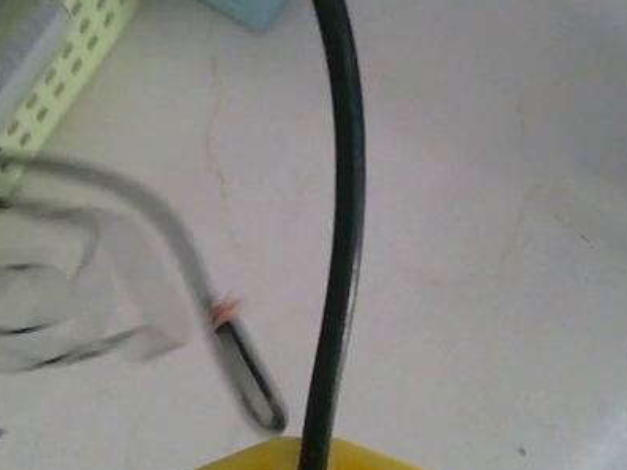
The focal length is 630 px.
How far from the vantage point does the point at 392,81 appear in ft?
1.10

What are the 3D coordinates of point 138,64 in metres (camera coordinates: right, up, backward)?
(-0.093, 0.091, -0.329)

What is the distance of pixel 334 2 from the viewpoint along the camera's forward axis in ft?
0.22

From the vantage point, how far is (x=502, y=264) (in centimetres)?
31.9

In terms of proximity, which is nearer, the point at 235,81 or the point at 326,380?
the point at 326,380

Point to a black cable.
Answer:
(345, 254)

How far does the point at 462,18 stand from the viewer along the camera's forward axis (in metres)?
0.35

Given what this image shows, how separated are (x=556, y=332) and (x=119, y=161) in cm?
23.7

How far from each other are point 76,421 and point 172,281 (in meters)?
0.08

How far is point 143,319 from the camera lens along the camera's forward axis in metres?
0.30

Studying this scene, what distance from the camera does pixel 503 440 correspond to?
300 mm

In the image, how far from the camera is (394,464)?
8.1 centimetres

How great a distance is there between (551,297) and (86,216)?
0.779ft

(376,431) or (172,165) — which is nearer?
(376,431)

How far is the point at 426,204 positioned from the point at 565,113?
3.70 inches

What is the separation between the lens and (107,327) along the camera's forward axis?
29.9 centimetres

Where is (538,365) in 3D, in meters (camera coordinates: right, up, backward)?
(0.111, -0.064, -0.309)

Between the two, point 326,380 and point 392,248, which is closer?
point 326,380
